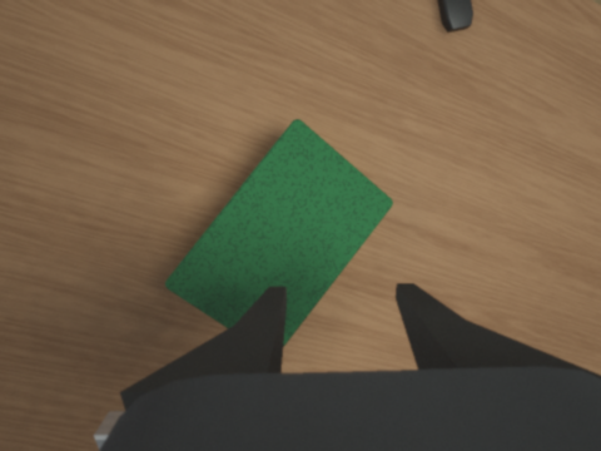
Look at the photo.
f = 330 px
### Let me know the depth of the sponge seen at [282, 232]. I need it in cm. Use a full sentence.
In camera coordinates, the sponge seen at [282, 232] has a depth of 16.6 centimeters.

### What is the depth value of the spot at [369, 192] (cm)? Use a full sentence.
The distance between the camera and the spot at [369, 192] comes out to 17.0 centimeters.

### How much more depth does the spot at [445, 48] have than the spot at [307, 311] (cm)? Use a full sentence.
Behind the spot at [307, 311], at a greater camera distance, sits the spot at [445, 48], by 2.9 centimeters.

